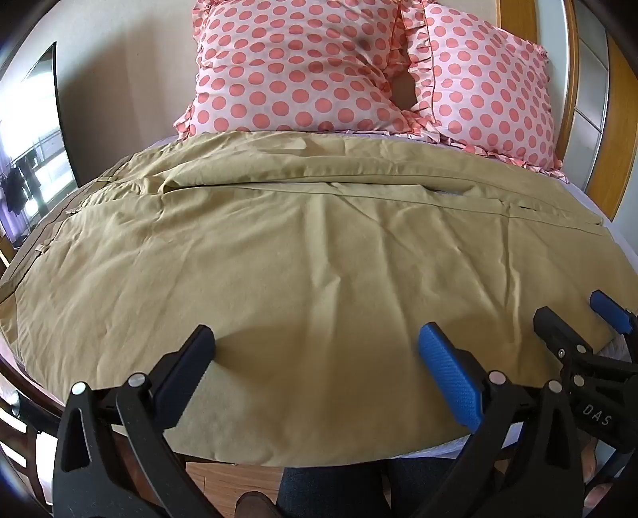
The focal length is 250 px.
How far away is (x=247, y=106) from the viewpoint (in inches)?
13.71

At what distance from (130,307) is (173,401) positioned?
0.294 feet

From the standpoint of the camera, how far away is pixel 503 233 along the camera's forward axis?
0.176m

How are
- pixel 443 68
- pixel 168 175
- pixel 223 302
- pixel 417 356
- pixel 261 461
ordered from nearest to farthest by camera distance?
pixel 261 461
pixel 417 356
pixel 223 302
pixel 168 175
pixel 443 68

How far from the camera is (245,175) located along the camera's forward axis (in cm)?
21.3

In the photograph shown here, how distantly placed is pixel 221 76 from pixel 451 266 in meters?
0.471

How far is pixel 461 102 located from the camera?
0.344m

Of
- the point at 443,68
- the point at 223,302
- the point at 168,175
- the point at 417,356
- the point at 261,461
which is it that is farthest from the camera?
the point at 443,68

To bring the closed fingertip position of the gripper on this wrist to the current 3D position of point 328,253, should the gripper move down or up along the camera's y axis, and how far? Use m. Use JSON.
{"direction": "up", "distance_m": 0.039}

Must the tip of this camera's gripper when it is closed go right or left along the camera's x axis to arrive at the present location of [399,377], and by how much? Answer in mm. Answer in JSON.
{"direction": "right", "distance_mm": 37}

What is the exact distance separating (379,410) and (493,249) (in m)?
0.156

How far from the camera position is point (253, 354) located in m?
0.106

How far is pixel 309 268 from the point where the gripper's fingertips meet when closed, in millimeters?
35

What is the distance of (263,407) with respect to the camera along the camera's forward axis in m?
0.088

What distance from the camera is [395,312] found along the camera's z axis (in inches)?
4.91

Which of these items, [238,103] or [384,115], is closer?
[238,103]

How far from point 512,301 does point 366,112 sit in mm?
384

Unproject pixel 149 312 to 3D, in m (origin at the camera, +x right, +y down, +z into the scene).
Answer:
(-0.100, 0.031, 0.118)

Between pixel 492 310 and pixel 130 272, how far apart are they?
24.3cm

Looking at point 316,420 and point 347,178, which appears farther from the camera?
point 347,178

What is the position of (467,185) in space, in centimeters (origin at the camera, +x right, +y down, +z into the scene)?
(16.2, -8.2, 22.2)

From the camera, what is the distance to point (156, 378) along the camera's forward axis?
0.207 ft

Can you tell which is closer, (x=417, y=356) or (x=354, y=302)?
(x=417, y=356)

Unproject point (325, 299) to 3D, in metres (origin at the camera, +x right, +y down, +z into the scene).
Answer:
(0.004, 0.021, 0.131)

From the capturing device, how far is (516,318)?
11.2cm

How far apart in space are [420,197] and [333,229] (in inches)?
3.89

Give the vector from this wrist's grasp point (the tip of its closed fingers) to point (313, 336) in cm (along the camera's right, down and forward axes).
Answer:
(-0.2, 0.2, -1.6)
